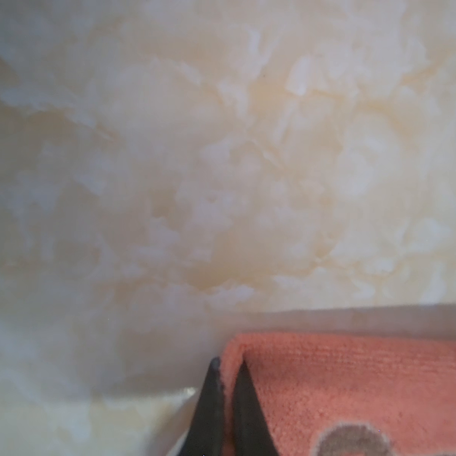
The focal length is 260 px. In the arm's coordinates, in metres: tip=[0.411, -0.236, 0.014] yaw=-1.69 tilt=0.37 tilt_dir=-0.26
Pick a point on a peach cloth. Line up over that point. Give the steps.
Peach cloth: pixel (444, 396)
Spot straight below the gripper: (224, 364)
Gap right in the picture ≈ 0.084 m
Gap up in the picture ≈ -0.010 m
Picture right, in the arm's axes = (cos(yaw), sin(yaw)) = (cos(-1.69), sin(-1.69)) = (-0.119, -0.993)
Picture up, in the arm's axes = (-sin(yaw), cos(yaw)) = (0.993, -0.119)
Move = gap right × picture right + gap up × picture up = 0.084 × (-0.119, -0.993) + (-0.010) × (0.993, -0.119) = (-0.020, -0.082) m
Goal = tip + move = (0.411, -0.236) + (-0.020, -0.082) = (0.391, -0.318) m
Length of the move = √((-0.020)² + (-0.082)²) = 0.084 m
Lined up before the move (within 0.02 m)? 0.084 ≥ 0.02, so no
